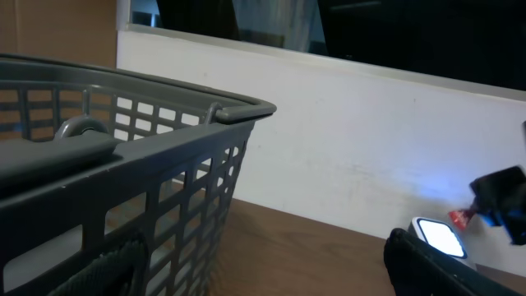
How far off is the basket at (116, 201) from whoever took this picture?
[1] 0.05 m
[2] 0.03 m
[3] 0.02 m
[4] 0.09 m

[4]

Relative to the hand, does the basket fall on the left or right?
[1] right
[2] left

[2]

